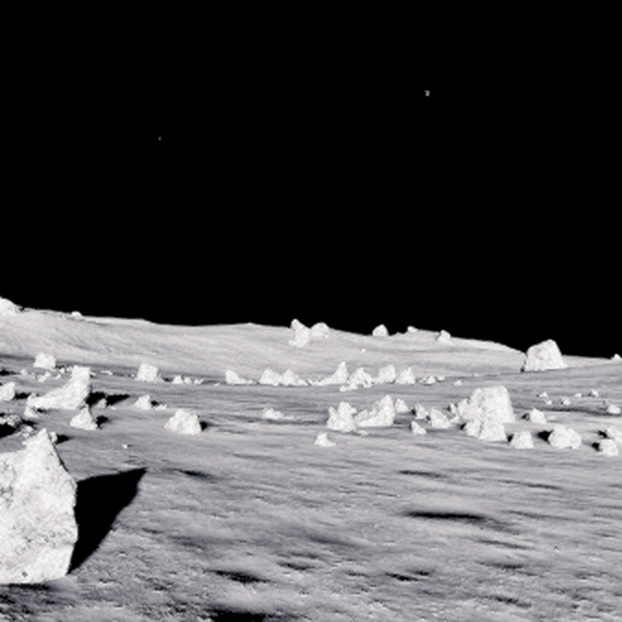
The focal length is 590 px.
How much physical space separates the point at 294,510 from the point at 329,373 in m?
70.9

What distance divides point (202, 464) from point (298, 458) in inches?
98.5

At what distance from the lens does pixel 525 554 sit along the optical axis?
9266 mm

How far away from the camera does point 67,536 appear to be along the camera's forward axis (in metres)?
6.86

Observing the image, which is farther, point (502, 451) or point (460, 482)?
point (502, 451)

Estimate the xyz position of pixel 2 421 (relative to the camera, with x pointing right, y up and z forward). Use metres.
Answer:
(-7.81, -2.77, 14.63)

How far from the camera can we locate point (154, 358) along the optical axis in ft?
242

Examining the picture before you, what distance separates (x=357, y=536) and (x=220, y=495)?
257 centimetres

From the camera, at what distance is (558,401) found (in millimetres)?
27377

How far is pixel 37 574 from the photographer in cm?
630

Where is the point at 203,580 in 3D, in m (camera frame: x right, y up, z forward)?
(-1.22, -2.87, 6.88)

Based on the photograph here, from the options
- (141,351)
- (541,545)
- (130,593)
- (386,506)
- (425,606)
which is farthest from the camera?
(141,351)

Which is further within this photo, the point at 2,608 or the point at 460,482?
the point at 460,482

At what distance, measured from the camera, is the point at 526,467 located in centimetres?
1536

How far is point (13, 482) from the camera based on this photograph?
23.3 ft

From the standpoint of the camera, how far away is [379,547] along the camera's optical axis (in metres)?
8.81

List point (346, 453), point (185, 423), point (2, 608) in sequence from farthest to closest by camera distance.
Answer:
point (185, 423) → point (346, 453) → point (2, 608)

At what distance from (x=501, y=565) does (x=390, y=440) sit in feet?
29.5

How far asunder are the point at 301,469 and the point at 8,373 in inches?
898

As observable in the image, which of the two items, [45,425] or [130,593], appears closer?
[130,593]

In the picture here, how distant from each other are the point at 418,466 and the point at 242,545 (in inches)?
286

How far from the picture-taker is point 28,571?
6.31 m

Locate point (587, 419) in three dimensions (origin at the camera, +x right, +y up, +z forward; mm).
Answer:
(9420, -3556, 23019)
